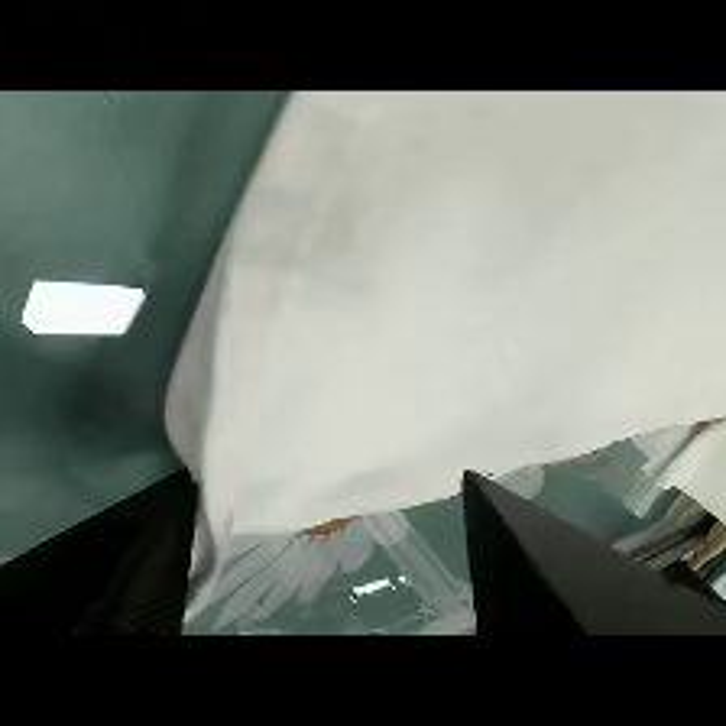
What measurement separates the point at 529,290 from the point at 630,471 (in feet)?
0.716

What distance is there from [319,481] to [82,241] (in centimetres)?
10.8

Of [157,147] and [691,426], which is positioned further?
[691,426]

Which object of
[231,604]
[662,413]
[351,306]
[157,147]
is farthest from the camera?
[662,413]

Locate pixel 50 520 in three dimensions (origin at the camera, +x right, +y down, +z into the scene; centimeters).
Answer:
(-6.2, 3.1, 16.8)

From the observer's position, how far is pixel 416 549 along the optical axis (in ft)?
0.977

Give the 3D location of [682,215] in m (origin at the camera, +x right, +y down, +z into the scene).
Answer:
(0.104, -0.048, 0.235)

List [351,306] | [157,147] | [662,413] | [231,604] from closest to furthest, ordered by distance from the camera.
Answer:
[157,147] → [351,306] → [231,604] → [662,413]

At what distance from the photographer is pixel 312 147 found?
0.448 feet

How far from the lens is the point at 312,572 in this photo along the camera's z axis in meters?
0.259

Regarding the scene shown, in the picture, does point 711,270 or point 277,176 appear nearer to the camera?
point 277,176

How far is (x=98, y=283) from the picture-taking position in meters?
0.134

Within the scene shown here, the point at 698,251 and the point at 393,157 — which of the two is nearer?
the point at 393,157

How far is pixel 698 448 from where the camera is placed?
0.435 meters

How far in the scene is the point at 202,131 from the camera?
0.410ft

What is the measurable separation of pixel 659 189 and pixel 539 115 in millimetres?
69

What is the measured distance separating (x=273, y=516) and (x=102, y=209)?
11.0cm

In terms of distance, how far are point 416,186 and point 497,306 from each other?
0.059 m

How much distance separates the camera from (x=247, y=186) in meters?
0.136

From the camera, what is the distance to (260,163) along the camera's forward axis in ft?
0.442

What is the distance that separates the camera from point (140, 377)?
0.506ft

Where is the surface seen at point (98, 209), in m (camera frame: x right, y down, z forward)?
(-0.038, -0.027, 0.124)
